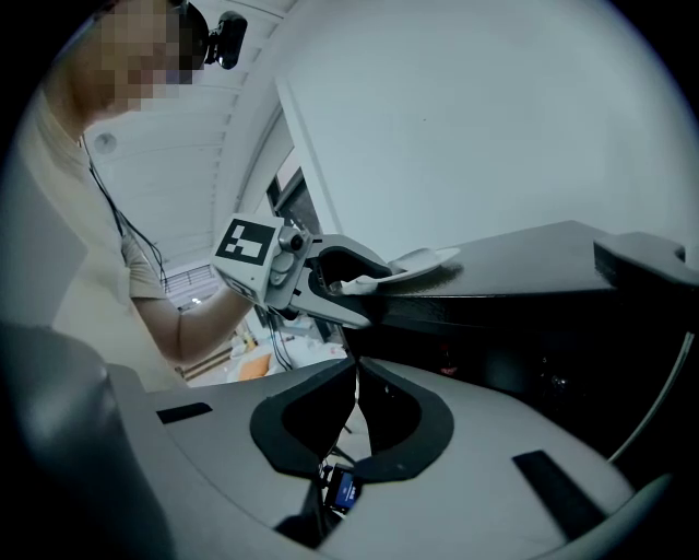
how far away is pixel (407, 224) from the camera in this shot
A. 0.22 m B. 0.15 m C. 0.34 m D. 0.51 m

D

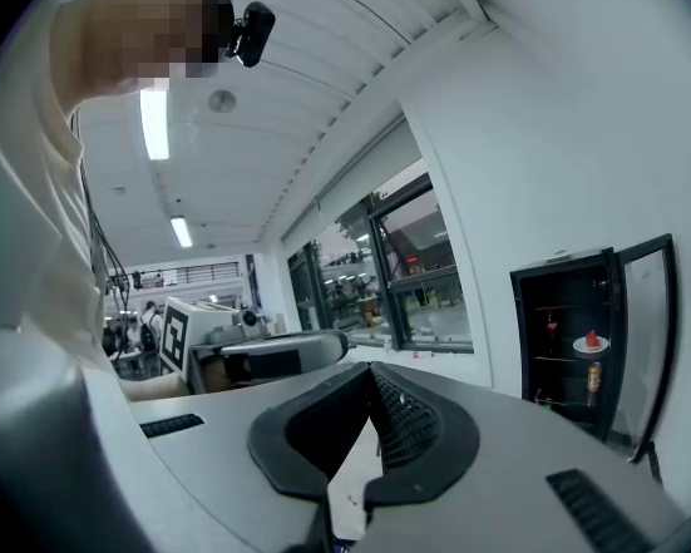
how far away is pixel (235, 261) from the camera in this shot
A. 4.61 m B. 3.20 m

A

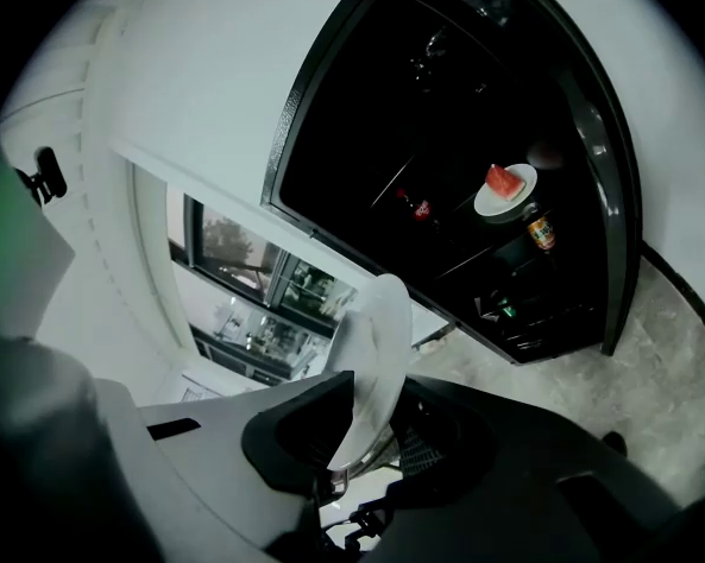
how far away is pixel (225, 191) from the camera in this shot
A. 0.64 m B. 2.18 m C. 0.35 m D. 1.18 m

A

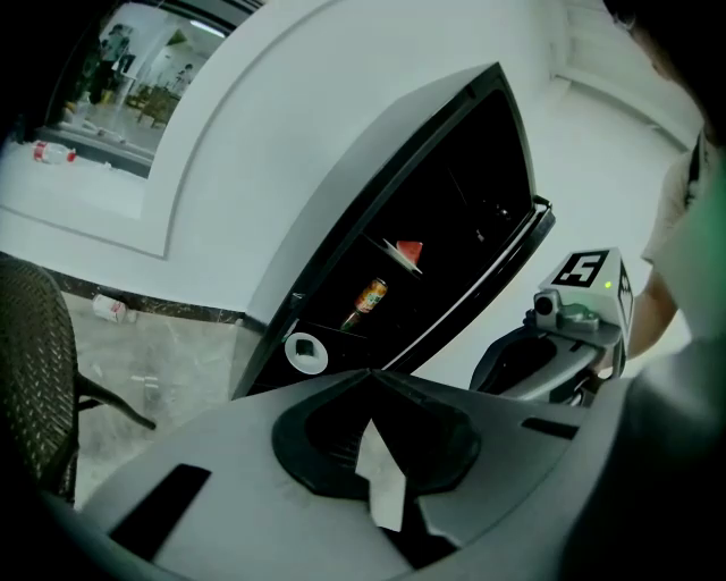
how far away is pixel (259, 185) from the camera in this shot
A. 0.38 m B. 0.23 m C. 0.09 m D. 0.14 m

A

